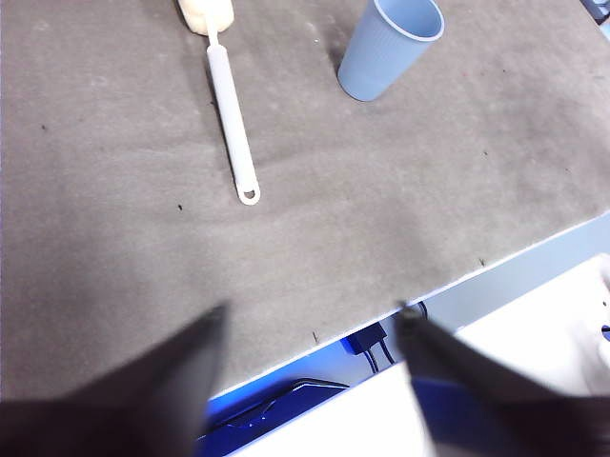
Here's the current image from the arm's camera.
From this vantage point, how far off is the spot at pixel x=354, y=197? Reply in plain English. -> Somewhere near 44 cm.
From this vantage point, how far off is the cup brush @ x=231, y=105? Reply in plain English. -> Somewhere near 41 cm.
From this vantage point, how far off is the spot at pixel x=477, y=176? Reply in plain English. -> Somewhere near 53 cm.
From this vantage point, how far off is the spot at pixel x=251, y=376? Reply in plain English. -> Somewhere near 33 cm.
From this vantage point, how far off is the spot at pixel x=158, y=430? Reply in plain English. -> Somewhere near 9 cm.
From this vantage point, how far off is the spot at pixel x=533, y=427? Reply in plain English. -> Somewhere near 7 cm.
